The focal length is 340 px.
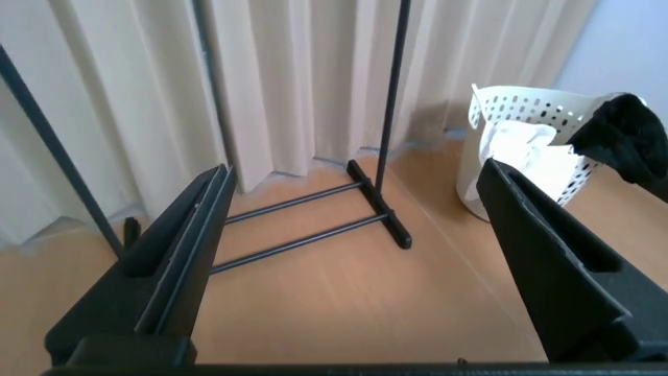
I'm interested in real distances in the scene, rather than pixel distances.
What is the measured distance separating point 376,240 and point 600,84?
1077mm

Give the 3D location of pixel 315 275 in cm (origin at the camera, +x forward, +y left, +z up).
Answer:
(94.7, 4.3, -24.5)

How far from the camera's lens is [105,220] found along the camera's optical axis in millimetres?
788

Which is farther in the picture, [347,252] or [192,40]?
[347,252]

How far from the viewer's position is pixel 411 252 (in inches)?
39.71

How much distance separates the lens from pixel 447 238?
1.048m

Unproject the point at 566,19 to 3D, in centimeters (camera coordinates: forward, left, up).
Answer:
(125.6, -86.9, 61.8)

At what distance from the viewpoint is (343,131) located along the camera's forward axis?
116.2cm

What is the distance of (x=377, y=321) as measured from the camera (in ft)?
2.796

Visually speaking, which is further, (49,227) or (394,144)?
(394,144)

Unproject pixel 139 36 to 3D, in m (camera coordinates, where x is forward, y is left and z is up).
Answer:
(0.777, 0.438, 0.344)

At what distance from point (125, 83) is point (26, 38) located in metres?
0.181

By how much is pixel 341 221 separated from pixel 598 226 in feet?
2.728

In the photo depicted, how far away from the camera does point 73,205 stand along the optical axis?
96.7cm

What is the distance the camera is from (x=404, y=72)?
43.39 inches

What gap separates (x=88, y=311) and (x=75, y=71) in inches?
33.67

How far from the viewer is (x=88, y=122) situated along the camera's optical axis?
83.4cm

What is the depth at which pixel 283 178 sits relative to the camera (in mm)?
1234

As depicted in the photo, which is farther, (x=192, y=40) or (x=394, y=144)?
(x=394, y=144)

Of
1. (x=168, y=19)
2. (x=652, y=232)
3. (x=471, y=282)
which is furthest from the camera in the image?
(x=652, y=232)

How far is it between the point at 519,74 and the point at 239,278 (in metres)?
1.291

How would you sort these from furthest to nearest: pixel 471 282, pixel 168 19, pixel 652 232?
1. pixel 652 232
2. pixel 471 282
3. pixel 168 19

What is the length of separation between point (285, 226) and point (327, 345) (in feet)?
1.279
